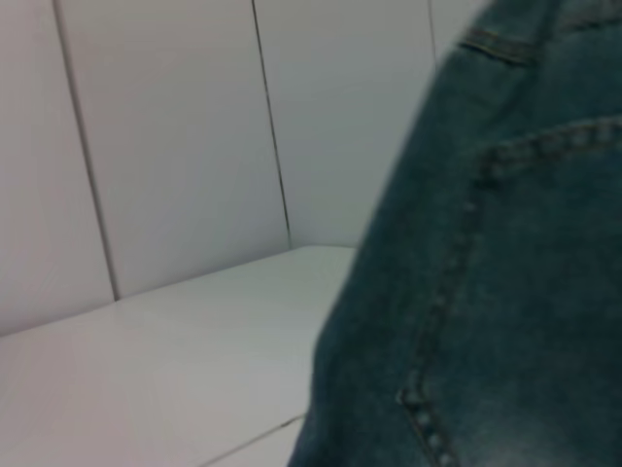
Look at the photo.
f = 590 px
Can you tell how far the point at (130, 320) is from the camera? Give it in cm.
80.8 cm

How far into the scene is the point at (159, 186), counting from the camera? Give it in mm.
990 mm

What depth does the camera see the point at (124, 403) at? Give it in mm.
520 mm

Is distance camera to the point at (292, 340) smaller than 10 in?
no

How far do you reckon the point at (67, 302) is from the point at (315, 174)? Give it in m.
0.477 m

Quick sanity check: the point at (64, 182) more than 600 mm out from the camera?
yes

